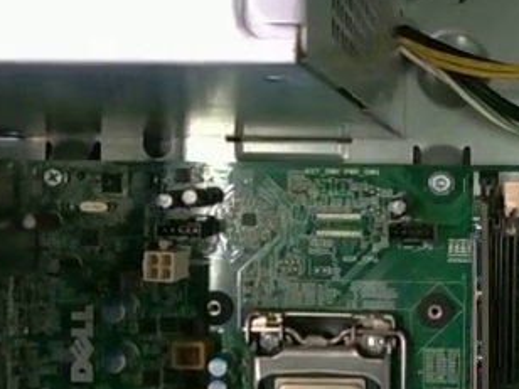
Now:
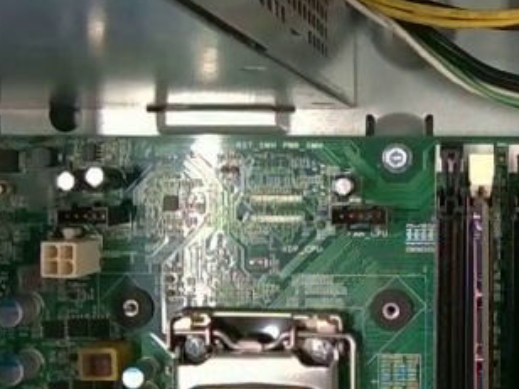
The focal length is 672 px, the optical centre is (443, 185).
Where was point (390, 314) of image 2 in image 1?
[433, 314]
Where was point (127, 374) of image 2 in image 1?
[212, 364]
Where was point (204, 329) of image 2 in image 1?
[277, 326]
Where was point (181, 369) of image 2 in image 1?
[257, 360]
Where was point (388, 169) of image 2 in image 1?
[433, 192]
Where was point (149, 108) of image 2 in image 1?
[228, 138]
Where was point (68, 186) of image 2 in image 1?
[166, 204]
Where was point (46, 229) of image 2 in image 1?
[143, 241]
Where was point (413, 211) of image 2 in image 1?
[454, 228]
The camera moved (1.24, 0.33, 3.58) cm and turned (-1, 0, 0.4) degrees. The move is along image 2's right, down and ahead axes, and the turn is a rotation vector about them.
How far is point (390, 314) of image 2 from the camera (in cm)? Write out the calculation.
Match in image 1: (433, 314)
Lens distortion: small
Corrected for the turn = (433, 314) rotated by (1, 0, -0.4) degrees = (434, 302)
Parallax in x = 434 − 390 = 44 px
Pixels from centre = 434 − 443 = -9 px
Depth = (focal length × move right − pixels from centre × move ahead) ÷ parallax = (672 × 1.24 − (-9) × 3.58) ÷ 44 = (833.28 − (-32.22)) ÷ 44 = 865.5 ÷ 44 = 19.7 cm
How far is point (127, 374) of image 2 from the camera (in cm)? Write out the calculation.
Match in image 1: (212, 364)
Lens distortion: small
Corrected for the turn = (212, 364) rotated by (1, 0, -0.4) degrees = (214, 353)
Parallax in x = 214 − 127 = 87 px
Pixels from centre = 214 − 443 = -229 px
Depth = (focal length × move right − pixels from centre × move ahead) ÷ parallax = (672 × 1.24 − (-229) × 3.58) ÷ 87 = (833.28 − (-819.82)) ÷ 87 = 1653.1 ÷ 87 = 19.0 cm
